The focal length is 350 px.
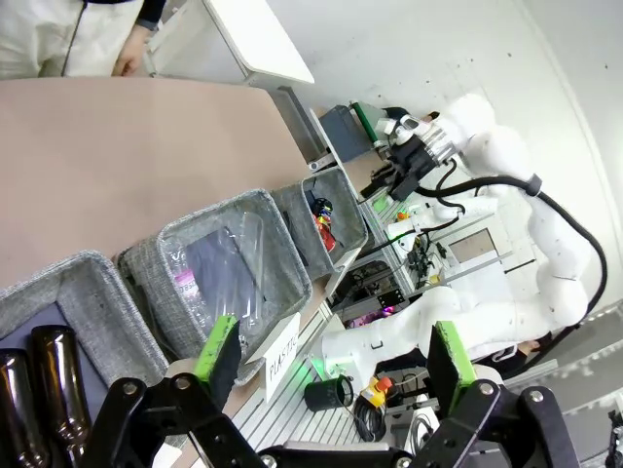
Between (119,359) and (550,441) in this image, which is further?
(119,359)

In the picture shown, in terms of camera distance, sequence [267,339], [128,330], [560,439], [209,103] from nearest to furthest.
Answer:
[560,439]
[128,330]
[267,339]
[209,103]

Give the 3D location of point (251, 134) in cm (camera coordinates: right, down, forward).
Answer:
(-15.9, -27.9, 79.4)

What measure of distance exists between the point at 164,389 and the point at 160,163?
495mm

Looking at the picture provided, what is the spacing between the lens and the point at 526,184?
52.6 centimetres

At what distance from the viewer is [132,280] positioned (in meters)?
0.380

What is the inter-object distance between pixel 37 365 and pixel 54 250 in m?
0.134

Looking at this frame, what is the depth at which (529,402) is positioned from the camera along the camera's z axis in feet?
0.278

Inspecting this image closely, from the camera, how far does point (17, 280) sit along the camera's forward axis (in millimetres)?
265

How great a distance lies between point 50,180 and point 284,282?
41.0 centimetres

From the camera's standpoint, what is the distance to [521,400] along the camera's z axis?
0.088 m

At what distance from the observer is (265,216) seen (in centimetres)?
57.4

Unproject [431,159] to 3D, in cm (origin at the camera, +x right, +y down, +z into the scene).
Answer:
(21.5, -17.5, 63.1)

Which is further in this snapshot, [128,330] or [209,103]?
[209,103]

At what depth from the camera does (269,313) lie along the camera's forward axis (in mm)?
587

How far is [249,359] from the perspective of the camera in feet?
1.482

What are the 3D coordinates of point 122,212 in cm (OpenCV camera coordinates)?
(-25.6, -5.2, 40.8)

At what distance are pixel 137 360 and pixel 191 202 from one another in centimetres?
29.4

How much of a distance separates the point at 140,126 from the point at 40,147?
0.658 ft

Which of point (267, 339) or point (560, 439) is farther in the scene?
point (267, 339)

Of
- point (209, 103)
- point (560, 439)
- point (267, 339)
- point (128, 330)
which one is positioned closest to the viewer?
point (560, 439)

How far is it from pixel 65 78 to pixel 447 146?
0.682 meters

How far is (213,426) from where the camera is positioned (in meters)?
0.082
